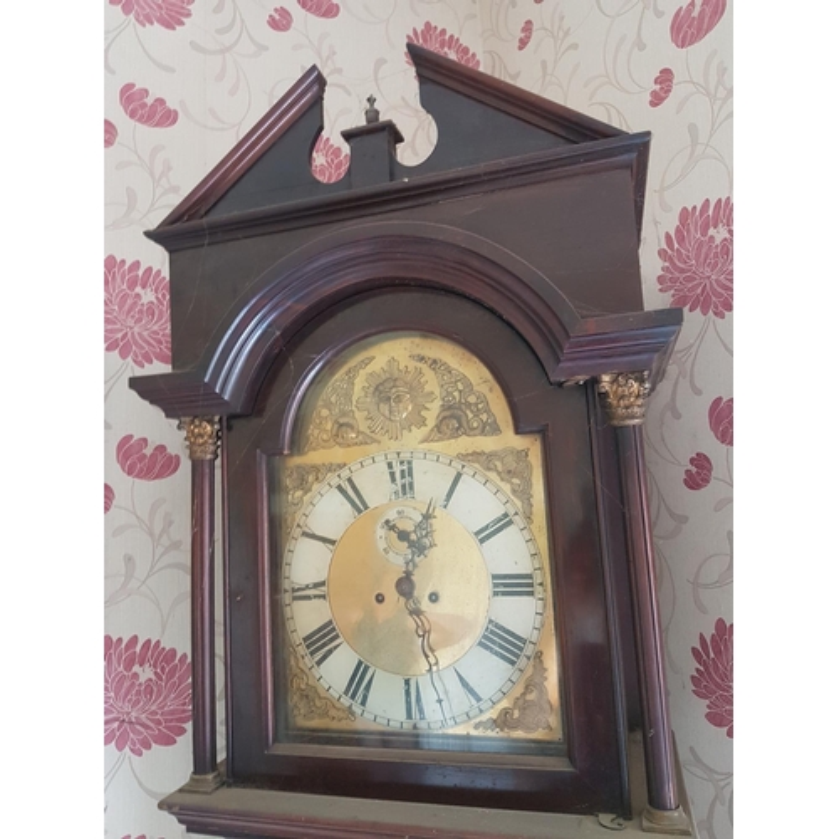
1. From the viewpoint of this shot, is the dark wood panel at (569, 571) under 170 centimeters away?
yes
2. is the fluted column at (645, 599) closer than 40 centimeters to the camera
no
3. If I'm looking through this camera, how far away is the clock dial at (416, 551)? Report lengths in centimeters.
~115.2 centimeters
